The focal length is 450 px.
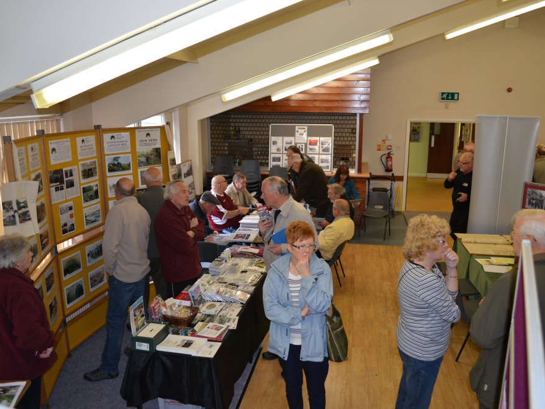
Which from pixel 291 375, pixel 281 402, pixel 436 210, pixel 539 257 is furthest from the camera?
pixel 436 210

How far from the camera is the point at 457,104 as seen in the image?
12116mm

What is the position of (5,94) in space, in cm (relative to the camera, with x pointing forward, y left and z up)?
(241, 139, 57)

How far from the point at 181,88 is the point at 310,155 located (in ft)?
19.4

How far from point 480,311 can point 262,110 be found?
9.44 metres

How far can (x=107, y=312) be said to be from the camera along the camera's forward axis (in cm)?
459

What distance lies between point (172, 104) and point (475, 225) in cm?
467

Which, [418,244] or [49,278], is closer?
[418,244]

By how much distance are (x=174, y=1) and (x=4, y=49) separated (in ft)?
2.85

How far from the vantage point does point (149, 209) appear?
526 cm

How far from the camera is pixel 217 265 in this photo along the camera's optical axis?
16.1 feet

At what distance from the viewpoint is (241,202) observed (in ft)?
24.0

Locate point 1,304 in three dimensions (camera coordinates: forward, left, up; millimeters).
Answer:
(3124, 1832, -675)

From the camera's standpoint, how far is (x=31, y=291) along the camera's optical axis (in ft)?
10.5

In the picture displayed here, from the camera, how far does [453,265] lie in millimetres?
3153

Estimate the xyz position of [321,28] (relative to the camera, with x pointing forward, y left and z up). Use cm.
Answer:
(512, -56, 199)

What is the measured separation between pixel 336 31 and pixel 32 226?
3668 millimetres

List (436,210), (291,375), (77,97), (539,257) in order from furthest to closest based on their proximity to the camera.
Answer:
(436,210), (77,97), (291,375), (539,257)

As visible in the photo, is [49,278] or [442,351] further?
[49,278]

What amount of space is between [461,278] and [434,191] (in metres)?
9.99

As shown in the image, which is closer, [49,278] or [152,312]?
[152,312]

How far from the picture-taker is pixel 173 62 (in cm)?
589

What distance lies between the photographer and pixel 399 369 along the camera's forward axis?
473 centimetres
